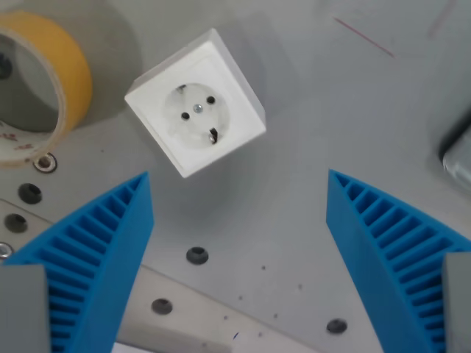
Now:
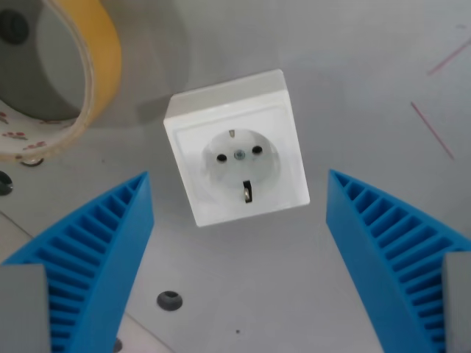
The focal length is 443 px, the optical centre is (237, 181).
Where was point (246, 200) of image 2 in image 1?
[213, 142]
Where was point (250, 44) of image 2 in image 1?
[182, 15]
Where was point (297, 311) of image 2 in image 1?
[307, 235]
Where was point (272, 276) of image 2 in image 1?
[274, 209]
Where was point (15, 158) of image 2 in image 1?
[25, 162]
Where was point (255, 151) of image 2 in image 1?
[209, 101]
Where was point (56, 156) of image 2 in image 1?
[65, 158]
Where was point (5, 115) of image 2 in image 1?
[14, 135]
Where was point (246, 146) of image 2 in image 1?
[200, 100]
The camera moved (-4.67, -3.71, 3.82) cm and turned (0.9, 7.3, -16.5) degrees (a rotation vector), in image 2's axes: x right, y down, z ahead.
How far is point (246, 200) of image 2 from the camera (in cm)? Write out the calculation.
In image 1: (213, 142)
Lens distortion: small
Corrected for the turn = (213, 142) rotated by (-0.9, -7.3, 16.5) degrees = (168, 135)
Parallax in x = 168 - 246 = -78 px
Pixels from centre = 168 - 237 = -69 px
Depth = (focal length × move right - pixels from centre × move ahead) / parallax = (443 × (-4.67) - (-69) × 3.82) / (-78) = (-2068.81 - (-263.58)) / (-78) = -1805.23 / (-78) = 23.1 cm
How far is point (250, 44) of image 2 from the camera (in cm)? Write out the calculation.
In image 1: (182, 15)
Lens distortion: small
Corrected for the turn = (182, 15) rotated by (-0.9, -7.3, 16.5) degrees = (174, 3)
Parallax in x = 174 - 250 = -76 px
Pixels from centre = 174 - 237 = -63 px
Depth = (focal length × move right - pixels from centre × move ahead) / parallax = (443 × (-4.67) - (-63) × 3.82) / (-76) = (-2068.81 - (-240.66)) / (-76) = -1828.15 / (-76) = 24.1 cm
